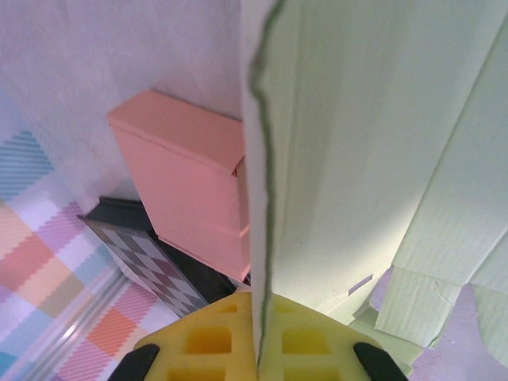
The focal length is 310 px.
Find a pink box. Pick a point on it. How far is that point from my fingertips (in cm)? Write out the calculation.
Where the fingertips would meet: pixel (255, 309), depth ≈ 9.3 cm
Pink box: pixel (182, 150), depth ≈ 18.8 cm
Forward = object depth - fingertip depth = 18.8 - 9.3 = 9.5 cm
Right of the fingertips ≈ -4.2 cm
Down from the fingertips ≈ -6.0 cm
Distance = √(forward² + right² + down²) = √(9.5² + (-4.2)² + (-6.0)²) = 12.0 cm
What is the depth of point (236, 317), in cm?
7.5
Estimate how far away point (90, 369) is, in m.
0.721
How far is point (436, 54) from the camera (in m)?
0.113
